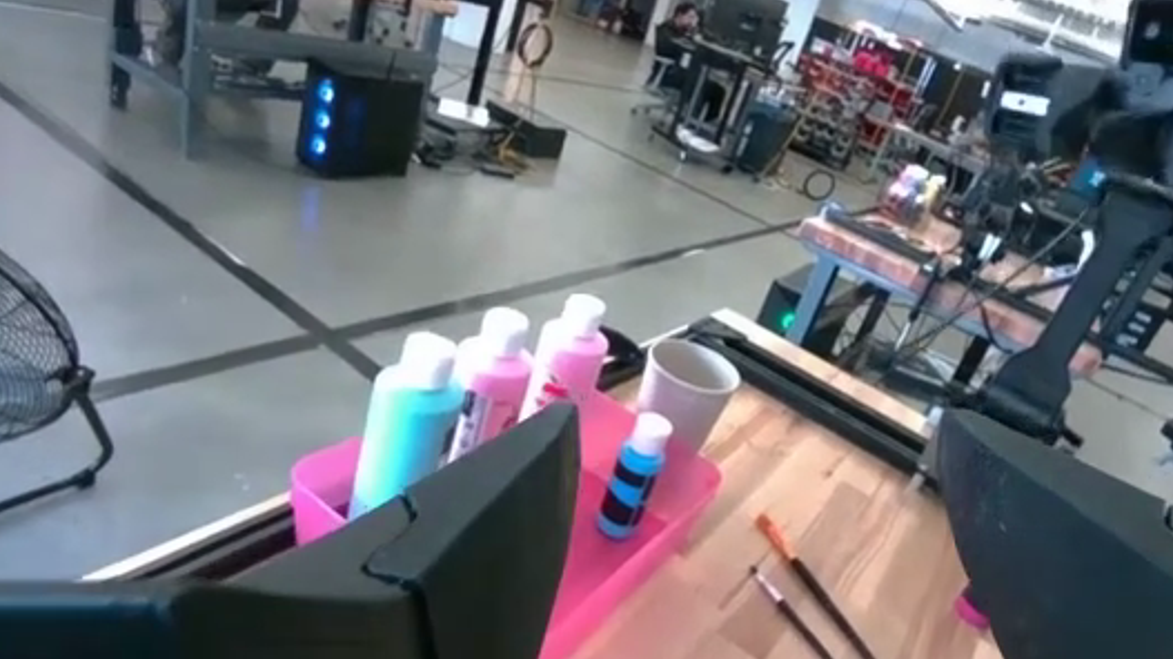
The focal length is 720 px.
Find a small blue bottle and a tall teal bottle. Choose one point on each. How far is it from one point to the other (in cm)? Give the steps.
Small blue bottle: pixel (639, 455), depth ≈ 52.8 cm
Tall teal bottle: pixel (412, 408), depth ≈ 39.4 cm
Difference across the image ≈ 12.5 cm
Depth difference = 52.8 - 39.4 = 13.4 cm
Total distance = sqrt(difference across the image^2 + depth difference^2) = sqrt(12.5^2 + 13.4^2) = 18.3 cm
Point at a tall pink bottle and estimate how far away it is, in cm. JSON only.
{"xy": [570, 350], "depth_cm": 51.4}
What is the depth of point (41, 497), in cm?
137.6
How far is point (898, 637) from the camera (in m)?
0.566
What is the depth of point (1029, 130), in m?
0.489
